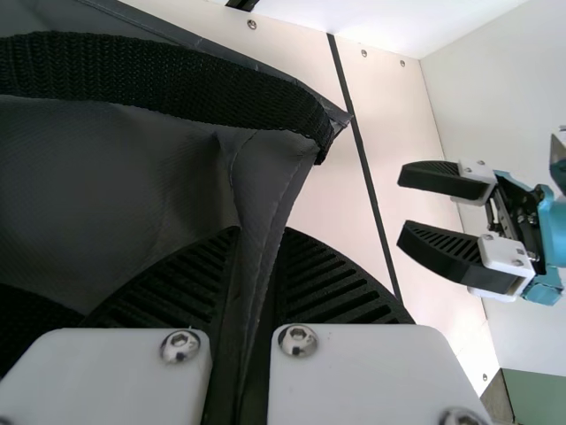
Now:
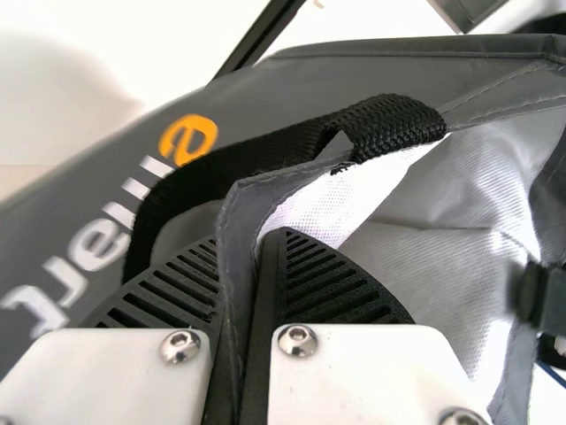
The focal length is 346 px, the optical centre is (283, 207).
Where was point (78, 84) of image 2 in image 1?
out of view
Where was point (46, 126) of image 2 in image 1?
out of view
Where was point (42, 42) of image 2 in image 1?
out of view
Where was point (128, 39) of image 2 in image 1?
out of view
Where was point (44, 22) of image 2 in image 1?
out of view
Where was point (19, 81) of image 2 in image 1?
out of view
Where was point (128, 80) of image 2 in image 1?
out of view
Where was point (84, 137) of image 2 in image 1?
out of view
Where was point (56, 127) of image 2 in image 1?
out of view
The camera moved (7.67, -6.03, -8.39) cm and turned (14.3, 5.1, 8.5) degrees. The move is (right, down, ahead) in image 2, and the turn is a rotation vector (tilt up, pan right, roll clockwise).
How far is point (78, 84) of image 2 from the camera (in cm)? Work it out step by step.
Same point in image 1: out of view, so can't triangulate
Depth by eye ≈ 36.0 cm
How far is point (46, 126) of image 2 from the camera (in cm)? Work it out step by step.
Same point in image 1: out of view, so can't triangulate
Depth by eye ≈ 39.4 cm
